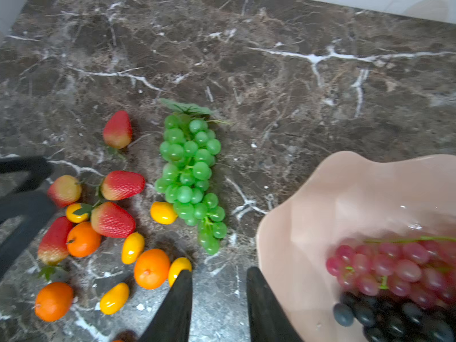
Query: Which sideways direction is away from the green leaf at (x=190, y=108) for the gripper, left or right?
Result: right
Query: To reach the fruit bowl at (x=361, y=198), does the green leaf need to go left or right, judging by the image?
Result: right
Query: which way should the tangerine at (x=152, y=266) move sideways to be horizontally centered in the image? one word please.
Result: right
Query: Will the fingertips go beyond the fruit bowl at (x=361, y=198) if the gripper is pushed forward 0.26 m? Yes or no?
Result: Yes
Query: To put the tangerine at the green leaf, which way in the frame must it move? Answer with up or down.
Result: up
